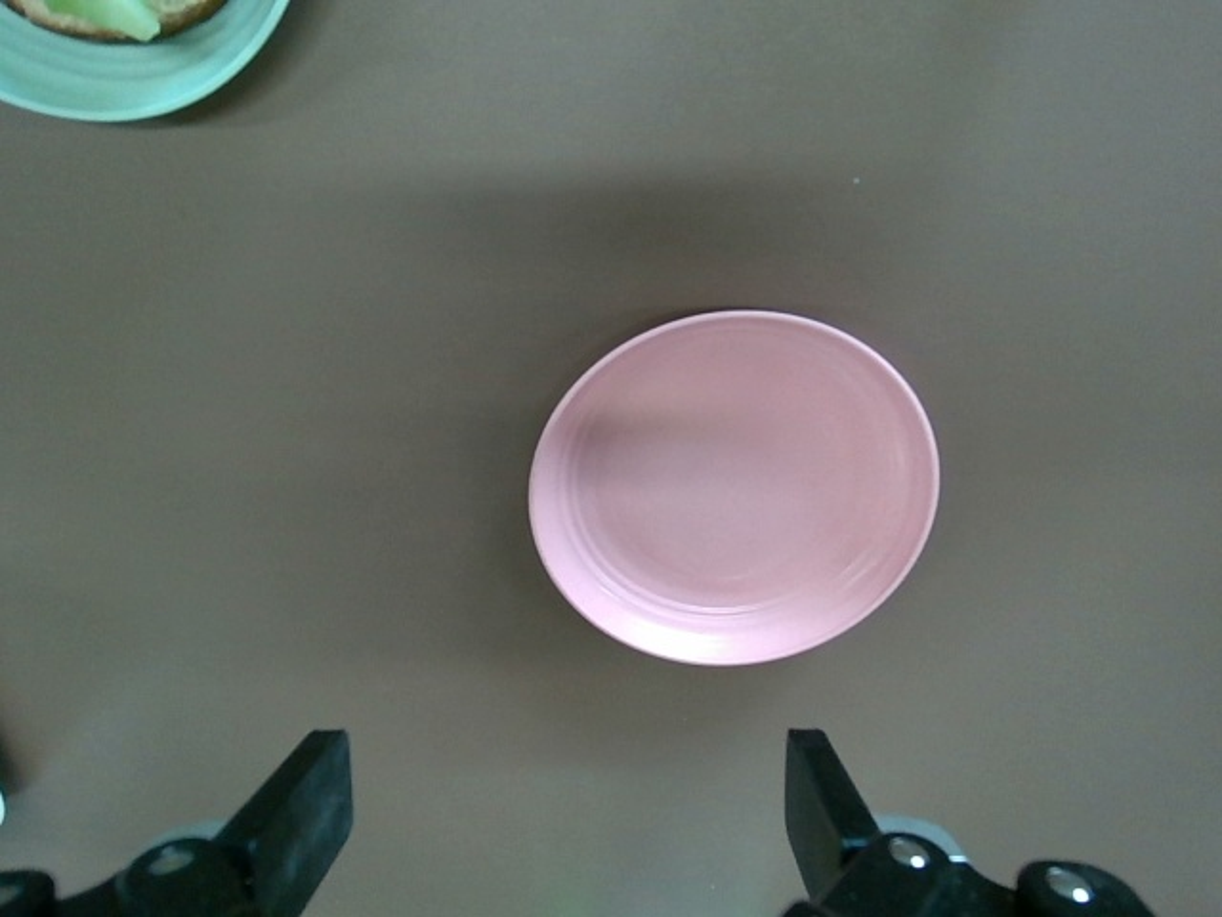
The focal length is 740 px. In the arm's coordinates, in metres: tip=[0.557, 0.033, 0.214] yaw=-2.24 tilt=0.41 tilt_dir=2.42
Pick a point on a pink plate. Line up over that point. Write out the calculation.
Pink plate: pixel (736, 472)
Where the gripper would land: (602, 384)
Gap right in the picture: about 0.066 m
Gap up in the picture: about -0.051 m
Picture right, in the arm's axes = (cos(yaw), sin(yaw)) = (cos(-2.24), sin(-2.24)) = (-0.620, -0.784)
Picture up, in the arm's axes = (-sin(yaw), cos(yaw)) = (0.784, -0.620)
Move = gap right * picture right + gap up * picture up = 0.066 * (-0.620, -0.784) + (-0.051) * (0.784, -0.620) = (-0.081, -0.020) m
New position = tip + move = (0.557, 0.033) + (-0.081, -0.020) = (0.476, 0.013) m
Length of the move = sqrt((-0.081)^2 + (-0.020)^2) = 0.083 m
Lined up before moving (within 0.02 m)? 0.083 >= 0.02, so no
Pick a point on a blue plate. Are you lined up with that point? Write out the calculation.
Blue plate: pixel (52, 75)
Where the gripper would land: (602, 384)
Gap right in the picture: about -0.212 m
Gap up in the picture: about 0.134 m
Picture right, in the arm's axes = (cos(yaw), sin(yaw)) = (cos(-2.24), sin(-2.24)) = (-0.620, -0.784)
Picture up, in the arm's axes = (-sin(yaw), cos(yaw)) = (0.784, -0.620)
Move = gap right * picture right + gap up * picture up = -0.212 * (-0.620, -0.784) + 0.134 * (0.784, -0.620) = (0.236, 0.083) m
New position = tip + move = (0.557, 0.033) + (0.236, 0.083) = (0.793, 0.116) m
Length of the move = sqrt(0.236^2 + 0.083^2) = 0.250 m
Lined up (within 0.02 m)? 0.250 >= 0.02, so no
